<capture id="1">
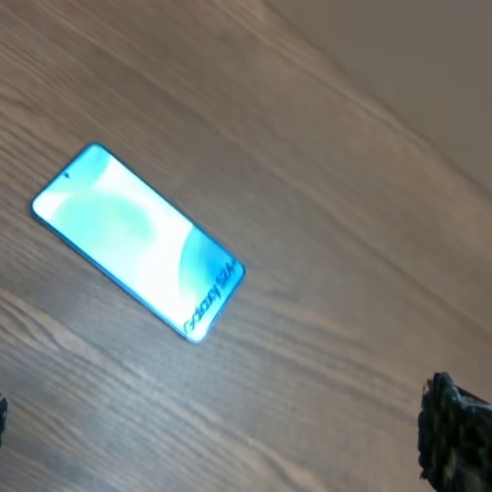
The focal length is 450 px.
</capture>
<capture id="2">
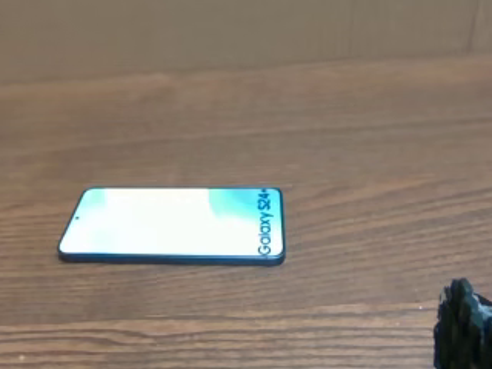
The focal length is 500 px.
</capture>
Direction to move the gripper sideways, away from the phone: right.
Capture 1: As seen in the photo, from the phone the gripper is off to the right.
